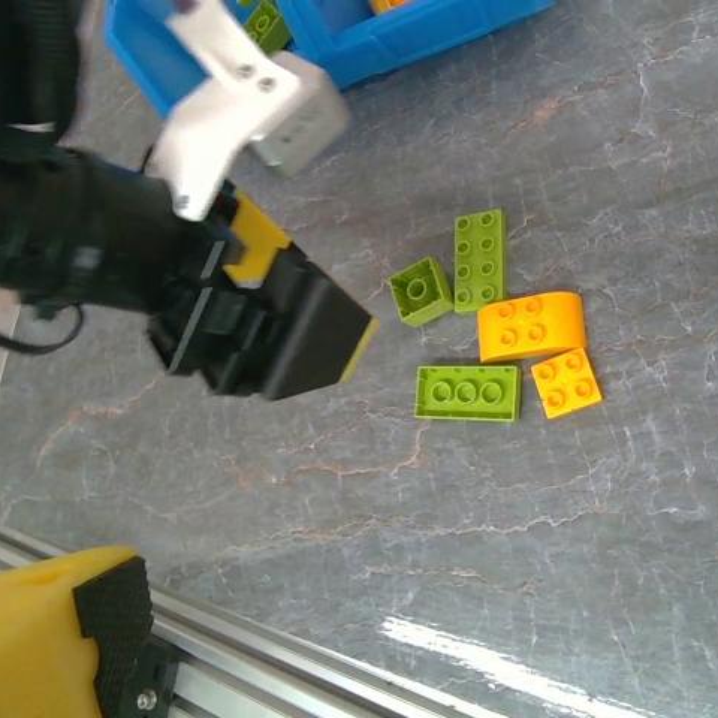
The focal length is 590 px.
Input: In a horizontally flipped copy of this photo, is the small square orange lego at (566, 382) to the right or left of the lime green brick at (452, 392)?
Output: left
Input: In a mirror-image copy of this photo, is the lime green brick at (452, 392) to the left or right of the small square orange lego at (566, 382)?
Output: right
